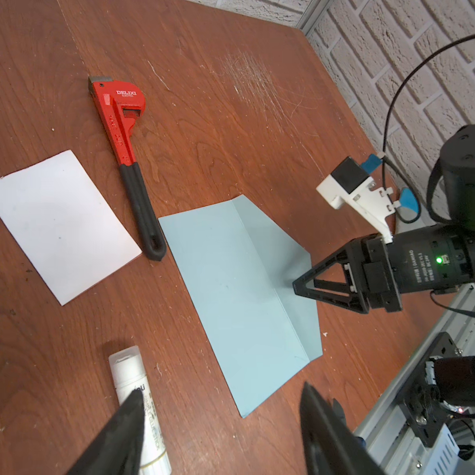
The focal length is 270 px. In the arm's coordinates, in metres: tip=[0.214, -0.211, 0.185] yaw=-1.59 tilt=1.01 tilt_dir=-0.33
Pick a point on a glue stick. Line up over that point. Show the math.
Glue stick: pixel (126, 365)
Spot straight below the gripper: (133, 398)
Error right in the picture ≈ -0.013 m
Error up in the picture ≈ 0.023 m
Picture right, in the arm's axes = (cos(yaw), sin(yaw)) = (cos(-1.59), sin(-1.59)) = (-0.019, -1.000)
Picture up, in the arm's axes = (-sin(yaw), cos(yaw)) = (1.000, -0.019)
Move = error right × picture right + error up × picture up = -0.013 × (-0.019, -1.000) + 0.023 × (1.000, -0.019) = (0.023, 0.013) m
Target = tip + move = (0.214, -0.211) + (0.023, 0.013) = (0.237, -0.198) m
Length of the move = √(0.023² + 0.013²) = 0.026 m
Lined up before moving (within 0.02 m)? 0.026 ≥ 0.02, so no
